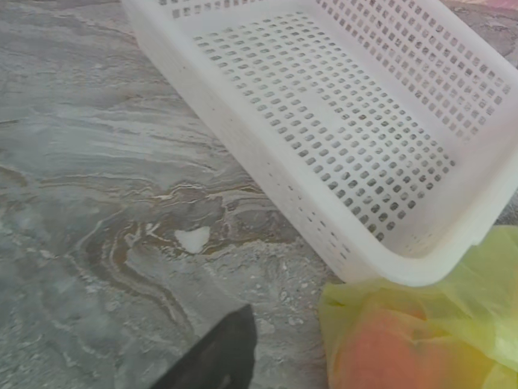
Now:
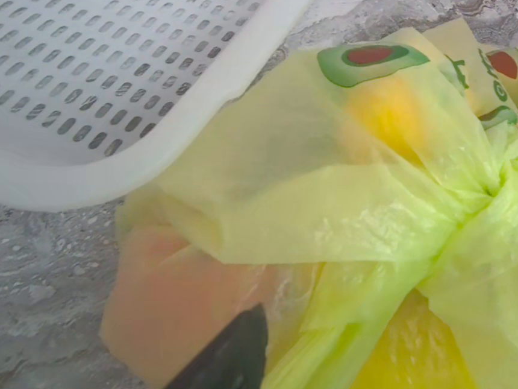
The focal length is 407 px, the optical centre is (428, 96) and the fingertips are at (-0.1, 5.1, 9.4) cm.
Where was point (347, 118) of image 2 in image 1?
out of view
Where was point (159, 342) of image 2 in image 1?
out of view
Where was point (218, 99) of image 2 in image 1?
[469, 243]
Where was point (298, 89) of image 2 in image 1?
[513, 254]
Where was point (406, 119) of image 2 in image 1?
out of view
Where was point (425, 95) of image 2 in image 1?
out of view
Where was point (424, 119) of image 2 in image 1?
out of view
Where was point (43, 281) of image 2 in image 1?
[269, 320]
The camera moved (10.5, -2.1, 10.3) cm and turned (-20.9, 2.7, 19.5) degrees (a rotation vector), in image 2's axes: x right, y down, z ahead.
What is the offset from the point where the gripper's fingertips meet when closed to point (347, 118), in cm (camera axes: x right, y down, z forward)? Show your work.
In image 1: out of view, so can't triangulate
Depth ~ 15.6 cm
Right of the camera = (x - centre x) * depth / focal length = (347 - 428) * 15.6 / 407 = -3.1 cm
Down from the camera = (y - centre y) * depth / focal length = (118 - 96) * 15.6 / 407 = 0.8 cm
From the fingertips = (right, down, depth) - fingertips = (-3.1, 0.8, 15.6) - (-0.1, 5.1, 9.4) = (-3.0, -4.3, 6.2) cm
Between the fingers? no
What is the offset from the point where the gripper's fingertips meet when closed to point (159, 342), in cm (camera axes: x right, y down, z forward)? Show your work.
In image 1: out of view, so can't triangulate
Depth ~ 15.4 cm
Right of the camera ~ -10.2 cm
Down from the camera ~ 8.8 cm
From the fingertips = (right, down, depth) - fingertips = (-10.2, 8.8, 15.4) - (-0.1, 5.1, 9.4) = (-10.1, 3.7, 6.0) cm
Between the fingers? no
